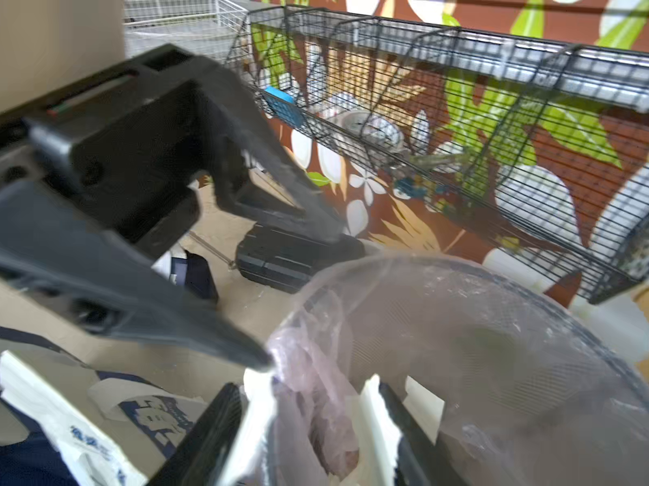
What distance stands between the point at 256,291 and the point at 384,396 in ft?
1.588

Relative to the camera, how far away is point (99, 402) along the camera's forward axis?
0.574ft

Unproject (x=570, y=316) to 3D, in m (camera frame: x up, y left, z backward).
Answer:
(-0.050, -0.177, -0.211)

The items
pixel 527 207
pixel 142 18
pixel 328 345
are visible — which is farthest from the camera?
pixel 142 18

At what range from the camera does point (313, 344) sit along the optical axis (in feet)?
0.613

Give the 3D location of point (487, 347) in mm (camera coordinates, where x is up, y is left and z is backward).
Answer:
(-90, -150, -264)

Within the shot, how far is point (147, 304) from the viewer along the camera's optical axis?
0.228ft

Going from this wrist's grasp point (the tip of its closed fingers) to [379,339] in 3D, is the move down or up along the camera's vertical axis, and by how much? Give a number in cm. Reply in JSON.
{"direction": "down", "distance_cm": 4.4}

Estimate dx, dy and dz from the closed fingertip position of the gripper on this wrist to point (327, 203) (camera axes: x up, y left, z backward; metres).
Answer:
(0.066, -0.007, -0.018)

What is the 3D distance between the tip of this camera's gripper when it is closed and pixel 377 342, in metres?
0.213

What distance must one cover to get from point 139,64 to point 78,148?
4.8 centimetres

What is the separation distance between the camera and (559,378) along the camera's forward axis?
0.220m

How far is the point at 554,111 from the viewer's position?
0.304 metres

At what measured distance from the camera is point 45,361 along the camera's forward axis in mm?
172

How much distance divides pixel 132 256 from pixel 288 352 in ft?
0.403

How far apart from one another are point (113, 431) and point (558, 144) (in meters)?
0.461

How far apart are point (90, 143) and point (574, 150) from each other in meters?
0.410

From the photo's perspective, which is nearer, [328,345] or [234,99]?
[234,99]

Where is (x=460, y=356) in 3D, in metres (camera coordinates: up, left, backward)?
(-0.108, -0.137, -0.290)

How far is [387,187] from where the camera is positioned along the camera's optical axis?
526 millimetres

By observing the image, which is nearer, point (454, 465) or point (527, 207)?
point (454, 465)

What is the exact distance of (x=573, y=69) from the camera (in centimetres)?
25.7

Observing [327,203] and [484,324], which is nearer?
[327,203]

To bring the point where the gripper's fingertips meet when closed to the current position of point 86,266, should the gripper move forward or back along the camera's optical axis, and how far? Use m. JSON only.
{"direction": "back", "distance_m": 0.030}

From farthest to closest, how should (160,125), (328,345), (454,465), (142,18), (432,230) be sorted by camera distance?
(142,18)
(432,230)
(454,465)
(328,345)
(160,125)

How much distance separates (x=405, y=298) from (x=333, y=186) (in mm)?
434

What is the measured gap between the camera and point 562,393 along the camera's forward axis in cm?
22.0
